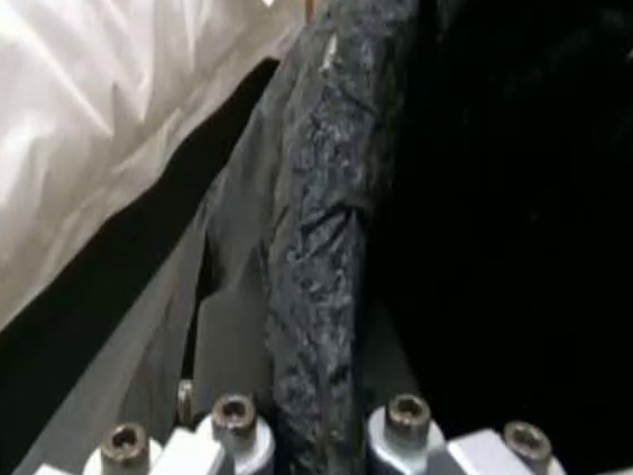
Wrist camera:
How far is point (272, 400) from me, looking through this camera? Around 3.8 inches
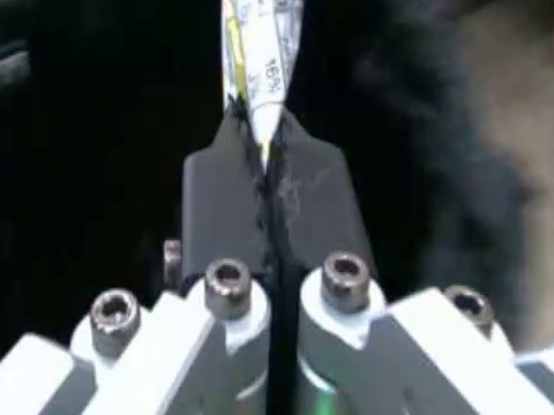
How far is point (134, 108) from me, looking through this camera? Around 12.8 inches
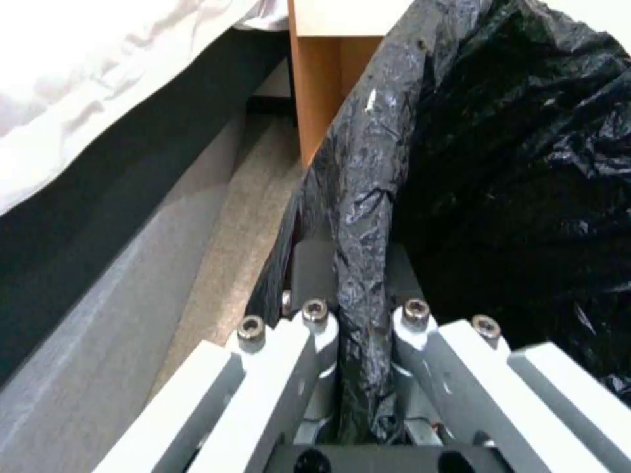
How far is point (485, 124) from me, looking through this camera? Around 6.6 inches
